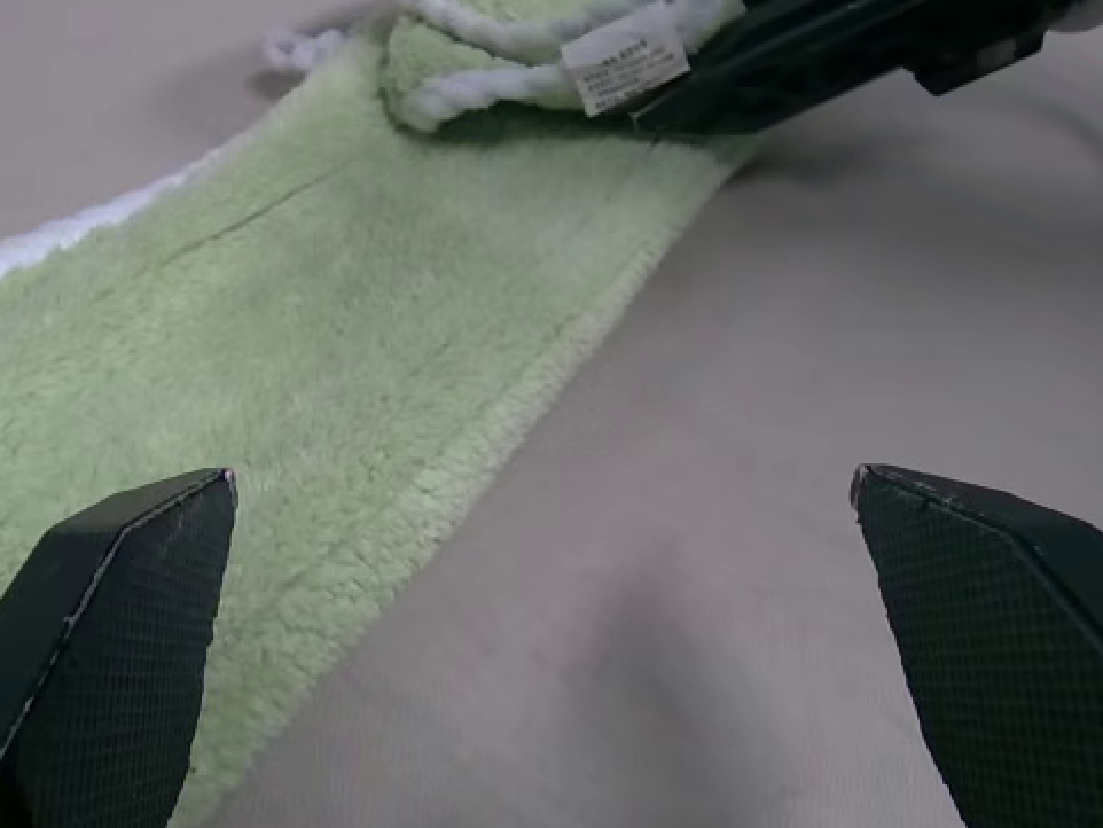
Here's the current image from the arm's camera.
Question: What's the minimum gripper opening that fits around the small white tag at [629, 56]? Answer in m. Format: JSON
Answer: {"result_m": 0.016}

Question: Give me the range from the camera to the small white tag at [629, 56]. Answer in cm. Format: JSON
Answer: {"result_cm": 19.6}

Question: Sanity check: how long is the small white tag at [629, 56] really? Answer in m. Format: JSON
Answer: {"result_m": 0.024}

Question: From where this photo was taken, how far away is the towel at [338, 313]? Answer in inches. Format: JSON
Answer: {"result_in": 6.8}

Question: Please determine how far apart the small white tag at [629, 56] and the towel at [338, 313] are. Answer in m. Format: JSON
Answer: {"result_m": 0.087}

